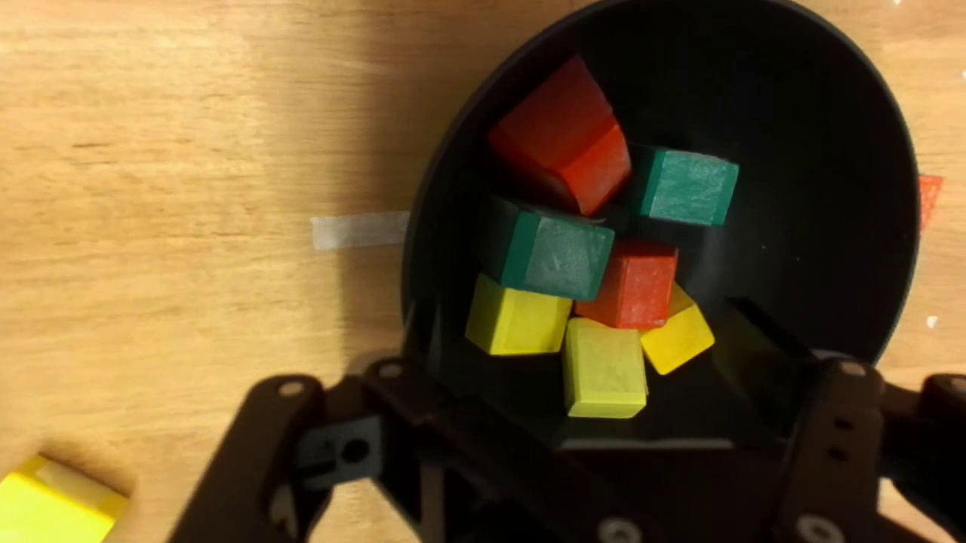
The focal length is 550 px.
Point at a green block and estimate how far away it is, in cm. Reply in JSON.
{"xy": [541, 247], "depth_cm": 18.4}
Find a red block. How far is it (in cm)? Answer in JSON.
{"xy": [629, 306], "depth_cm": 20.1}
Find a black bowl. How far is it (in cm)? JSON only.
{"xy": [736, 81], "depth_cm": 19.7}
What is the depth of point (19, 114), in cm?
19.0
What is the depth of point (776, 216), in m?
0.223
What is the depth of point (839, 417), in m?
0.094
